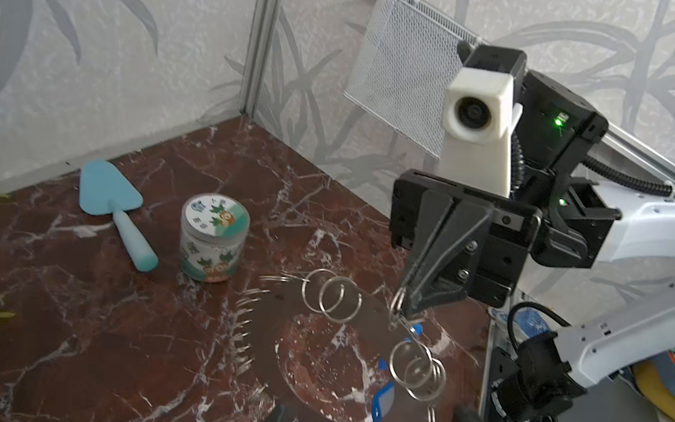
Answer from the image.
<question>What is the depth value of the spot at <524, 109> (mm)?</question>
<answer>248 millimeters</answer>
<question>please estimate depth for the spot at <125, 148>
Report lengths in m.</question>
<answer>0.637 meters</answer>
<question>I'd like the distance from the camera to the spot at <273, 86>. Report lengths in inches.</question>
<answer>33.7 inches</answer>
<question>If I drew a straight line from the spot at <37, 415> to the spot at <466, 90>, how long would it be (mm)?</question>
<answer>455 millimeters</answer>
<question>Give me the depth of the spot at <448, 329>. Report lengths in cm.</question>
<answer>59.4 centimeters</answer>
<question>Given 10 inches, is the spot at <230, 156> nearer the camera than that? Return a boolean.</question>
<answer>false</answer>
